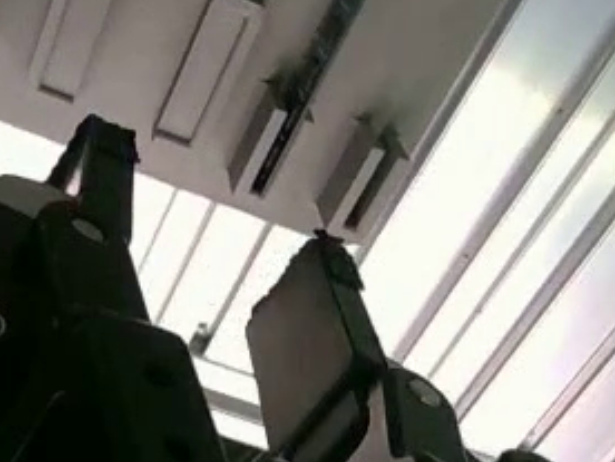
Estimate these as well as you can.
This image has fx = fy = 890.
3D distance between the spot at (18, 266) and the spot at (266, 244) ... 0.251 metres.
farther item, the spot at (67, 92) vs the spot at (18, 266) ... The spot at (67, 92).
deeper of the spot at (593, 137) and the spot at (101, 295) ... The spot at (593, 137).
